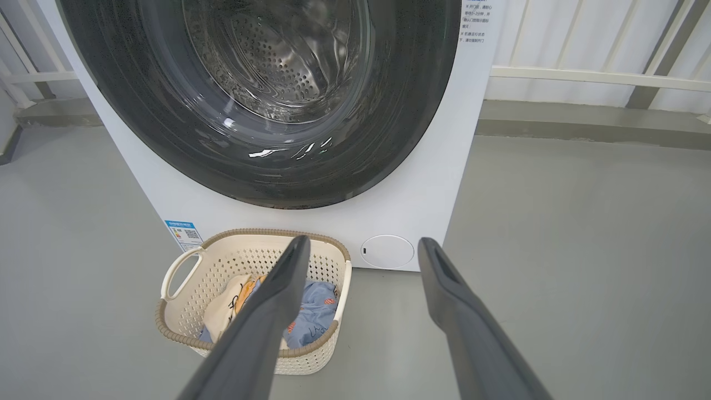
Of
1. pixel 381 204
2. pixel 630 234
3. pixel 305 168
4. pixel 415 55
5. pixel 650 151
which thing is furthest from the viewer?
pixel 650 151

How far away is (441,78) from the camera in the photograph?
0.975 feet

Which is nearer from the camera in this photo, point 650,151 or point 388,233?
point 388,233

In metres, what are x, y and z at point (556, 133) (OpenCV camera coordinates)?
(0.810, -0.256, 1.095)

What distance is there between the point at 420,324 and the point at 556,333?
24.1 centimetres

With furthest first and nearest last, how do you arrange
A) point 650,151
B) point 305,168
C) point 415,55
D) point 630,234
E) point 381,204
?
point 650,151 → point 630,234 → point 381,204 → point 305,168 → point 415,55

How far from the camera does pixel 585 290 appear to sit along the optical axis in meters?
0.55

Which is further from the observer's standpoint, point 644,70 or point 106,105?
point 644,70

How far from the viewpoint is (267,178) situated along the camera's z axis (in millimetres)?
420

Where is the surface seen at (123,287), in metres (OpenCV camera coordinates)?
(-0.490, 0.193, 0.573)

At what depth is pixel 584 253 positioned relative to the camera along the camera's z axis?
0.63 meters

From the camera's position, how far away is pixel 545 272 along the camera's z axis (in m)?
0.59

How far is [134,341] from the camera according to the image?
18.97 inches

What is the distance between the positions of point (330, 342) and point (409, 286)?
249mm

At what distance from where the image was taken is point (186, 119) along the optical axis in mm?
394

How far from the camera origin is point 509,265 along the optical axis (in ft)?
1.99

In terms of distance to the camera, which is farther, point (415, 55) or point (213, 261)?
point (213, 261)

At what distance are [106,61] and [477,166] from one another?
0.95 metres

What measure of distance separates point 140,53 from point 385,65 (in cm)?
31.4

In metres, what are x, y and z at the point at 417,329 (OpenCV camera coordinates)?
(0.115, 0.239, 0.498)

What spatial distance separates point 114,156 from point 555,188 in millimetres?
1553

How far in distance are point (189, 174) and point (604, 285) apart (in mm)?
816

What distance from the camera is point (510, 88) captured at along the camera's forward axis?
1.19 meters
